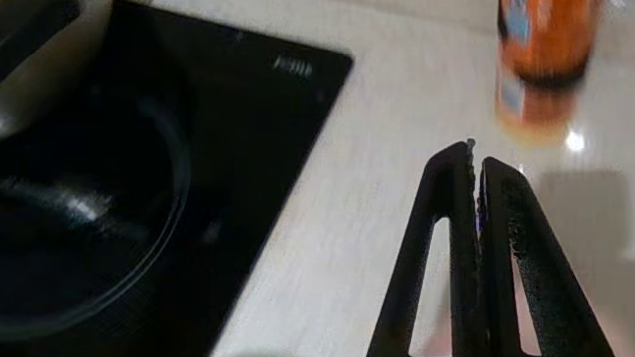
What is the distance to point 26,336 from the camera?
1.367 ft

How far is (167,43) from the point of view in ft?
1.690

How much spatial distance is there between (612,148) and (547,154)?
45mm

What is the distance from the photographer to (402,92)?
46.1 centimetres

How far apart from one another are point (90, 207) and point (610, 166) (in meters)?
0.351

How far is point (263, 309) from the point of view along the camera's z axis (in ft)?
1.313

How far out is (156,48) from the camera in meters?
0.514

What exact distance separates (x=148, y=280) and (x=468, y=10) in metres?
0.301

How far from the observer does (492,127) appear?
0.434 m

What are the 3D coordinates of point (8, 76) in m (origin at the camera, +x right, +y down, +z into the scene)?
(-0.189, -0.063, 0.428)

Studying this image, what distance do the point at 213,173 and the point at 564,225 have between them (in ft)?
0.784

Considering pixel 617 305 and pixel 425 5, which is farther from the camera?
pixel 425 5

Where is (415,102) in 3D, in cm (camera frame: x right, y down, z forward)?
(7.2, -5.5, 45.5)

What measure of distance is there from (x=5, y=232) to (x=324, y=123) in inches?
8.86

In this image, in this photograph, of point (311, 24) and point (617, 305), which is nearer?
point (617, 305)

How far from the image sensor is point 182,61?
50.4 centimetres

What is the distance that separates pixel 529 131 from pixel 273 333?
8.31 inches

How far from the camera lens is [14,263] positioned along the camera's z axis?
17.46 inches

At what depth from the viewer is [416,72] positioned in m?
0.467

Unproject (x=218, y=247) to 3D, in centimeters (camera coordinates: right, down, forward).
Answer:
(-6.2, 4.5, 42.5)
